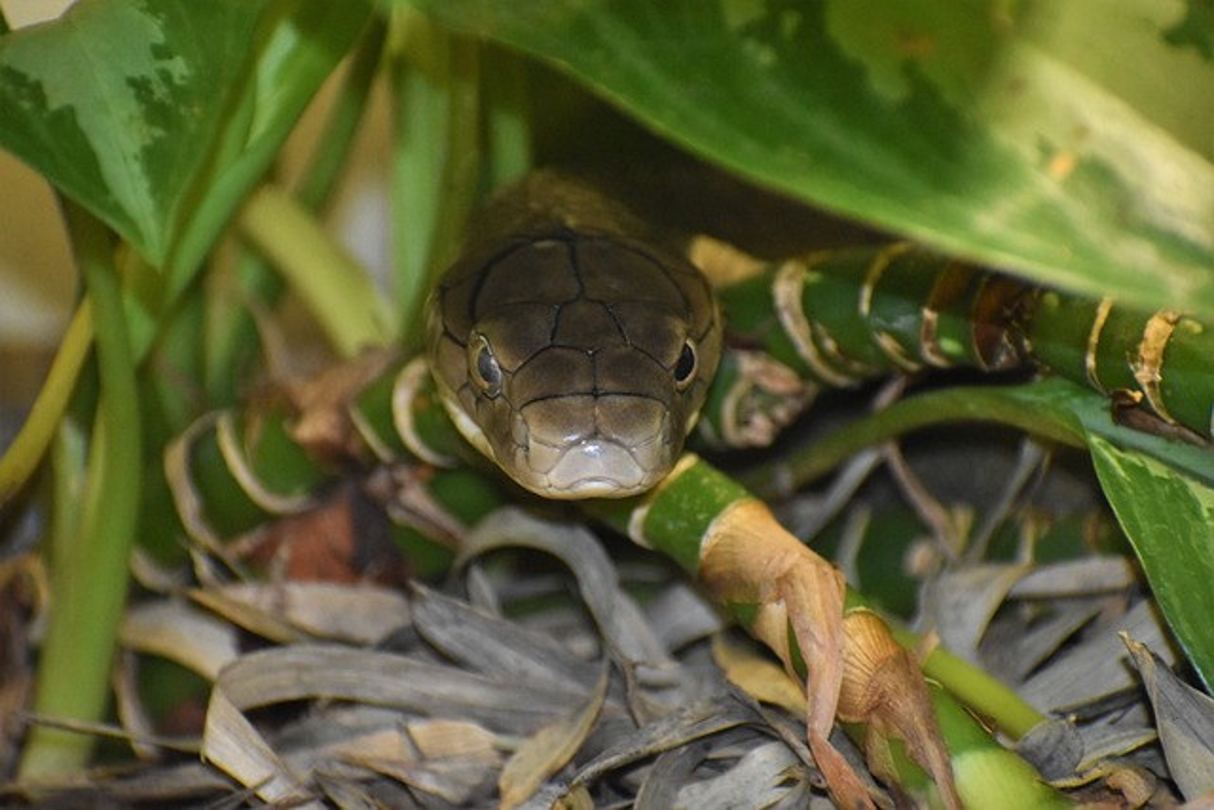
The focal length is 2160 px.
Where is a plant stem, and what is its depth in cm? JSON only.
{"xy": [95, 533], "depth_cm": 36.1}
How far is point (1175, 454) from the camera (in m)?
0.314
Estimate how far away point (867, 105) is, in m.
0.266
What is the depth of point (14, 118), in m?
0.280
